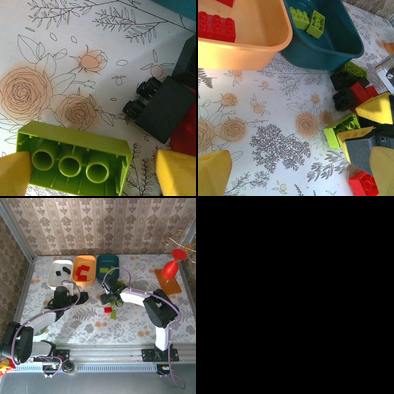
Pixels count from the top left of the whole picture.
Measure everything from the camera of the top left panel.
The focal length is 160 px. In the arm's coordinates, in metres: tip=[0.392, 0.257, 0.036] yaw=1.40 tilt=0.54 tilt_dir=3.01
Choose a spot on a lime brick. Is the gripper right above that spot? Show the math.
Lime brick: pixel (76, 161)
Spot straight below the gripper: (93, 158)
Gap right in the image ≈ -0.009 m
Gap up in the image ≈ -0.001 m
Image right, in the arm's axes = (cos(yaw), sin(yaw)) = (cos(1.40), sin(1.40)) = (0.170, 0.985)
Image up, in the arm's axes = (-sin(yaw), cos(yaw)) = (-0.985, 0.170)
Move = gap right · image right + gap up · image up = -0.009 · (0.170, 0.985) + (-0.001) · (-0.985, 0.170) = (-0.001, -0.009) m
Goal = tip + move = (0.392, 0.257) + (-0.001, -0.009) = (0.391, 0.248) m
Distance to move = √((-0.001)² + (-0.009)²) = 0.009 m
Lined up (within 0.02 m)? 0.009 < 0.02, so yes
